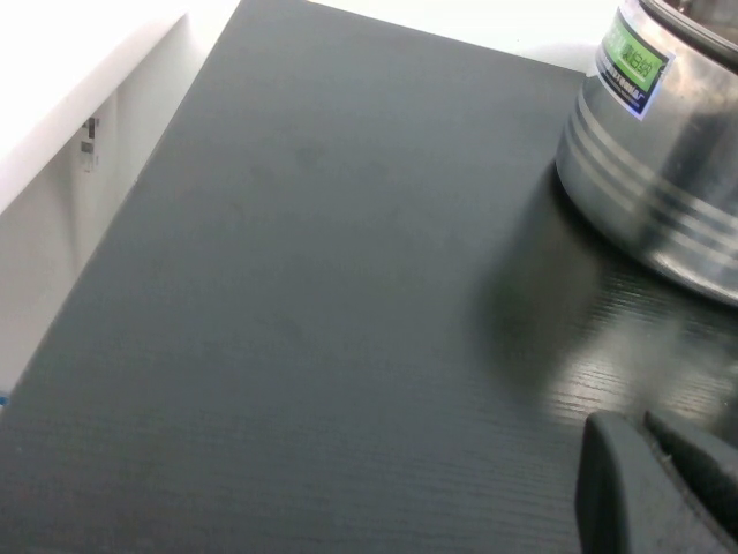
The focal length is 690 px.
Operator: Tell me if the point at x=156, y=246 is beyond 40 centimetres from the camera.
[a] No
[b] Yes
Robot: [a] No
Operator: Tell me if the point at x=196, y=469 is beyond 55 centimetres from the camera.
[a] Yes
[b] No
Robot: [b] No
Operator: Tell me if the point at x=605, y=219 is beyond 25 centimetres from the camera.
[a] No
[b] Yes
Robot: [b] Yes
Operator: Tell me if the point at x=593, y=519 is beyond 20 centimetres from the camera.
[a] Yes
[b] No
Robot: [b] No
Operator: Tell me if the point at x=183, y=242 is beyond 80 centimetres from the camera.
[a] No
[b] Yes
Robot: [a] No
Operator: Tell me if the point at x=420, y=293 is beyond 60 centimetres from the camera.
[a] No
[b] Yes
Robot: [a] No
